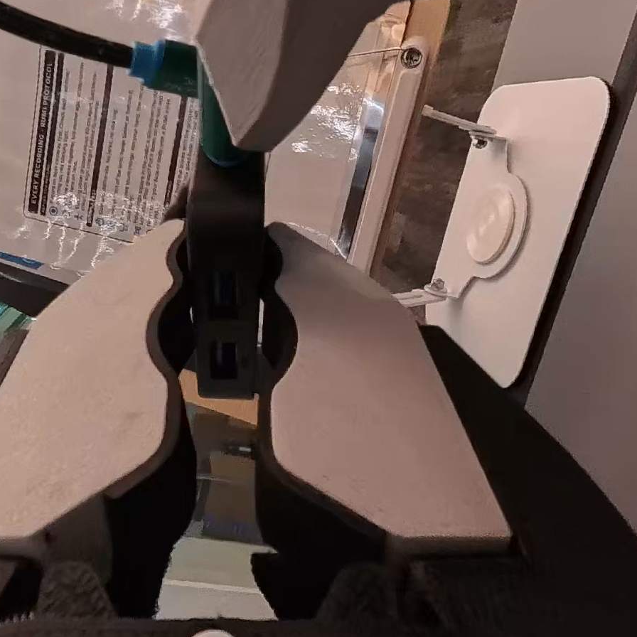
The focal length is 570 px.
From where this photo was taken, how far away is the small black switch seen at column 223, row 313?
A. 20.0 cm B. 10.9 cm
B
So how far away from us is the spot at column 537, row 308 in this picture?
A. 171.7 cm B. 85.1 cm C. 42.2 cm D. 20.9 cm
C
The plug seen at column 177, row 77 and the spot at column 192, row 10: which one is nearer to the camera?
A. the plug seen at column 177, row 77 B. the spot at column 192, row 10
A
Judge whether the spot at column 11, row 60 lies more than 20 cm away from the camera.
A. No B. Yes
B
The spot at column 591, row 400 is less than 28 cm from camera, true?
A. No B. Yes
A
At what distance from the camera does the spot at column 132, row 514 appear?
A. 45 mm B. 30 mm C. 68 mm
C
